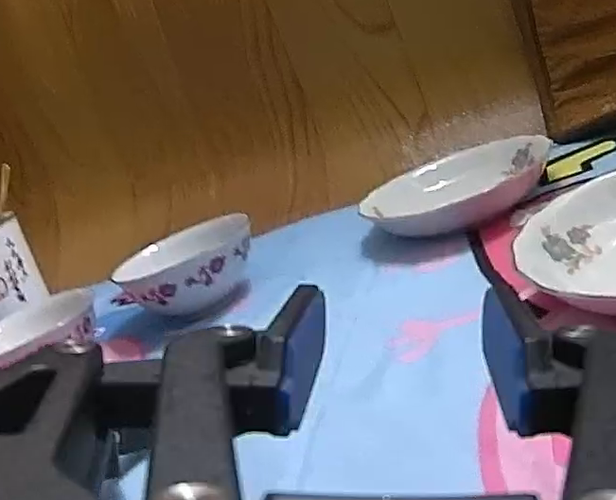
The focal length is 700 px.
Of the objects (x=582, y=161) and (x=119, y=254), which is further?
(x=119, y=254)

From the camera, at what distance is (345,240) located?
1.432ft

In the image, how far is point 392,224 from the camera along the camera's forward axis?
376 millimetres

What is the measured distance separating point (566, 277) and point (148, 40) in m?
0.426

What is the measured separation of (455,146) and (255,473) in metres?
0.343

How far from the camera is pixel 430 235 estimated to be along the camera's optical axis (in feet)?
1.222

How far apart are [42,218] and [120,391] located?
1.982ft

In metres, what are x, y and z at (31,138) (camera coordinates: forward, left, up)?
(0.627, 0.263, 0.096)

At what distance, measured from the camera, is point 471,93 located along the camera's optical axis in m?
0.519

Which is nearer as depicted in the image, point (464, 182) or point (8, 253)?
point (464, 182)

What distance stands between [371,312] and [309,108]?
27.1 centimetres

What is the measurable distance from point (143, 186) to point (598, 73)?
0.391 metres

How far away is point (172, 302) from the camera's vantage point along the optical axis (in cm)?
39.3

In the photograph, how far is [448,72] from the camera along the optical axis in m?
0.519

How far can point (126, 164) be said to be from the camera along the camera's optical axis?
0.612m

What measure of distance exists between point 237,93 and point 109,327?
8.64 inches

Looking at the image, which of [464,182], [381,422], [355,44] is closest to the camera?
[381,422]

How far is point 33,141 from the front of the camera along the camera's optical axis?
627 millimetres

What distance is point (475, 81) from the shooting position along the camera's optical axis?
0.516 metres

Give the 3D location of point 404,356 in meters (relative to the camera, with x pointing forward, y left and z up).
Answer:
(0.276, -0.037, -0.043)

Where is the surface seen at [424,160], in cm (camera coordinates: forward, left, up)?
(52.7, -8.8, 6.8)

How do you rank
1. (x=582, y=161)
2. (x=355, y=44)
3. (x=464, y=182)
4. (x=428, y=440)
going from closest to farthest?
(x=428, y=440)
(x=582, y=161)
(x=464, y=182)
(x=355, y=44)

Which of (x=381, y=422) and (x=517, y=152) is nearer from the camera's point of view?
(x=381, y=422)
